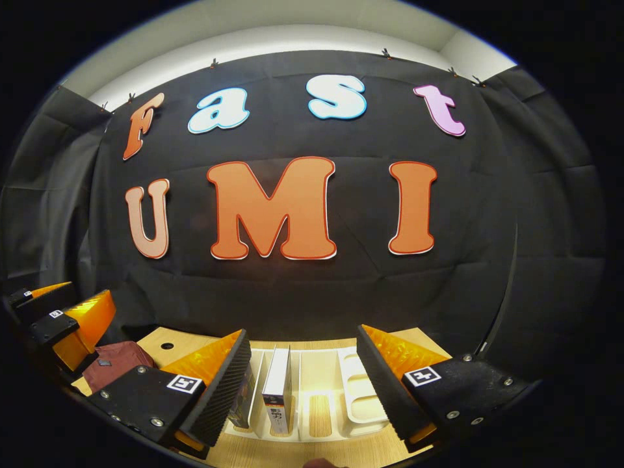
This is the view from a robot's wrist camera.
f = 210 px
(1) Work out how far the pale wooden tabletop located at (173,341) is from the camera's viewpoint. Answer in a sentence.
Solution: Measured from the camera, the pale wooden tabletop located at (173,341) is 56.8 cm away.
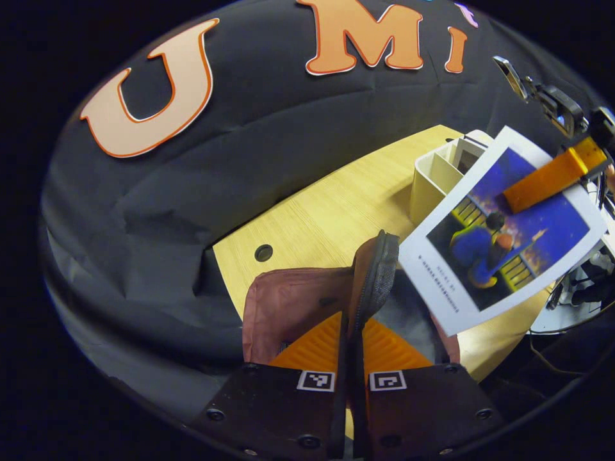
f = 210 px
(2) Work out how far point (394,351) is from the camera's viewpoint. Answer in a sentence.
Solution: Measured from the camera, point (394,351) is 8.1 cm away.
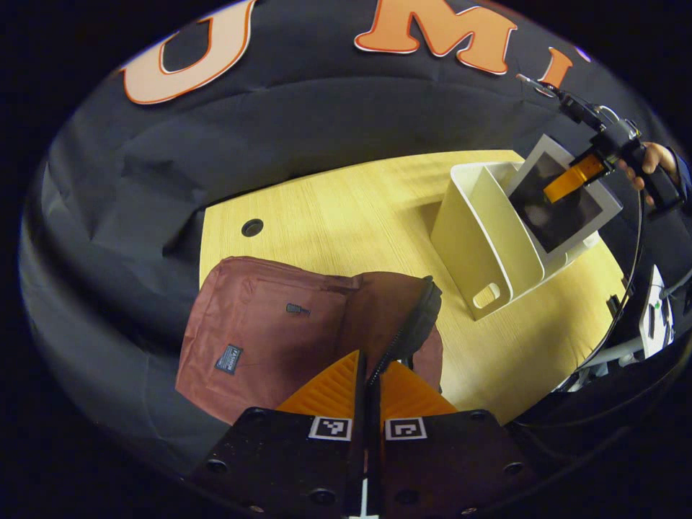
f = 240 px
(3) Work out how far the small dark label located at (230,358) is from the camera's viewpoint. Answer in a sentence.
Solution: Measured from the camera, the small dark label located at (230,358) is 27.8 cm away.
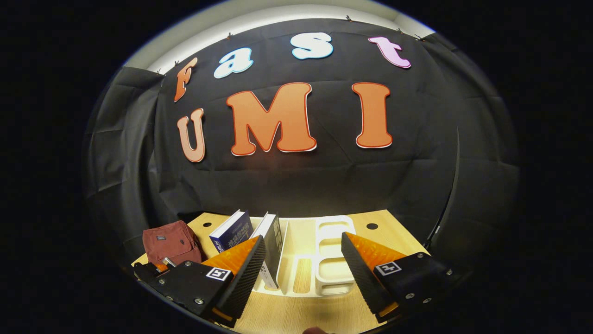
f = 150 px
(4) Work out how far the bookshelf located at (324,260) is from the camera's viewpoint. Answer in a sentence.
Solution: Measured from the camera, the bookshelf located at (324,260) is 26.6 cm away.
